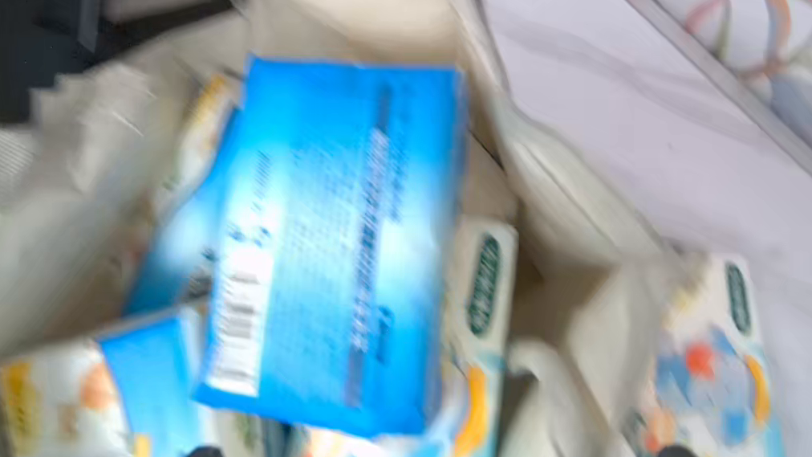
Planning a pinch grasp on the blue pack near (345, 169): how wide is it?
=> 9.0 cm.
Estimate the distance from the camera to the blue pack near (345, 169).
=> 21.5 cm.
